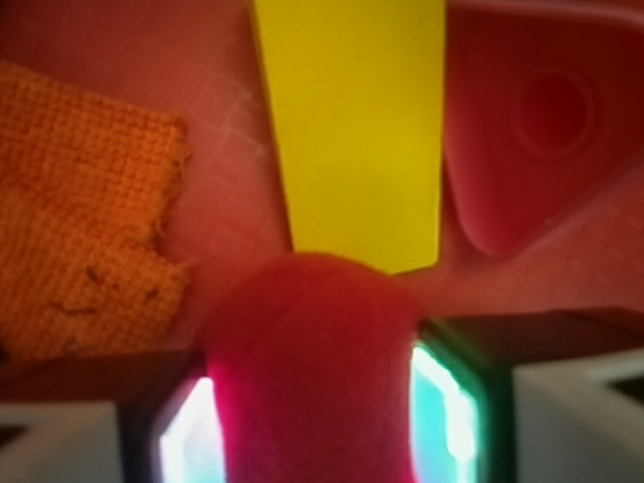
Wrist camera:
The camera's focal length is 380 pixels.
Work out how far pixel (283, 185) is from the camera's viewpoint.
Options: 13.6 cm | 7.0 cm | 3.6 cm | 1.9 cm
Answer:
7.0 cm
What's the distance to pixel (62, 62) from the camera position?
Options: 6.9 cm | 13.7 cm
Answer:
6.9 cm
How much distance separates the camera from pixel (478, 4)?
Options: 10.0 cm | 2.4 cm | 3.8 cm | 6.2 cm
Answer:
6.2 cm
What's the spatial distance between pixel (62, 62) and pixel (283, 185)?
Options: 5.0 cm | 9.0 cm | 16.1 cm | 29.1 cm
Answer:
5.0 cm
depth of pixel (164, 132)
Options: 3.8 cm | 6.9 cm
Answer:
6.9 cm
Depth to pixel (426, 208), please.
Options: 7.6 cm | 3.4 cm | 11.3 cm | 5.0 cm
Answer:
7.6 cm
